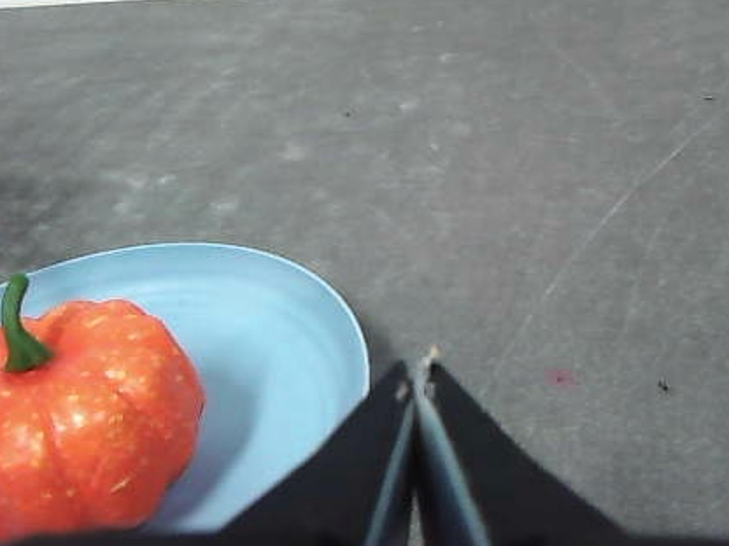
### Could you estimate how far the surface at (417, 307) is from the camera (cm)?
34 cm.

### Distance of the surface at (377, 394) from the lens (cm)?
11 cm.

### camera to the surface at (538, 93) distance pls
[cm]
50 cm.

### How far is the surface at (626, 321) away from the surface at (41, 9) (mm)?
712 mm.

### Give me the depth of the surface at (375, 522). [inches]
3 in.

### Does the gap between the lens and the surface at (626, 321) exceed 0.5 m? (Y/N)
N.

